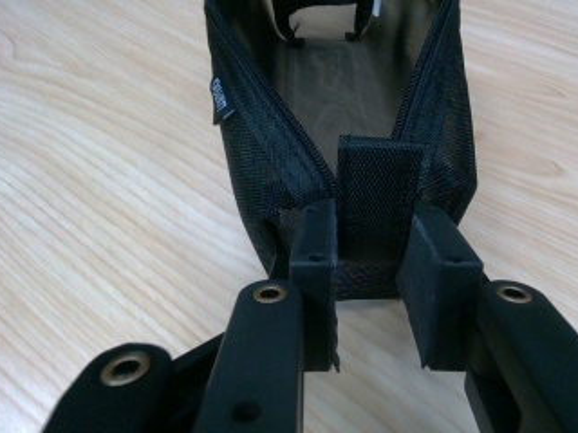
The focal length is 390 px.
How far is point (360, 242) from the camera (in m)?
0.09
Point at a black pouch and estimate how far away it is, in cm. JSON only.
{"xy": [342, 114], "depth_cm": 21.9}
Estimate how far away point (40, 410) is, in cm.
13.2
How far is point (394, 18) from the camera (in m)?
0.23
